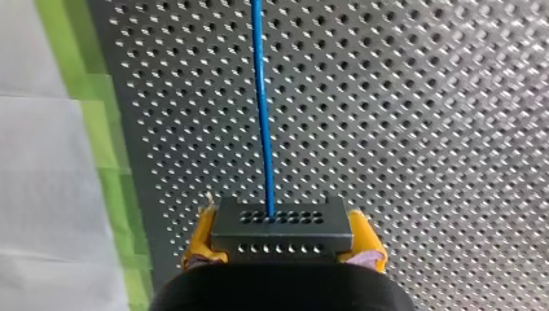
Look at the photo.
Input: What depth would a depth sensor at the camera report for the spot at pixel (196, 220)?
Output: About 0.474 m from the camera.
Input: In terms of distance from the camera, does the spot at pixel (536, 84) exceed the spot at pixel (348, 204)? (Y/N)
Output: N.
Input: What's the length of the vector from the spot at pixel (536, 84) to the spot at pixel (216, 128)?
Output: Around 0.306 m, point to point.
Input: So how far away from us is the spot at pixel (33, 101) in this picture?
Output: It's 0.419 m away.
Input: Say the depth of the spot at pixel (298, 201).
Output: I'd estimate 0.445 m.
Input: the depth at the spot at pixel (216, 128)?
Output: It's roughly 0.409 m from the lens.
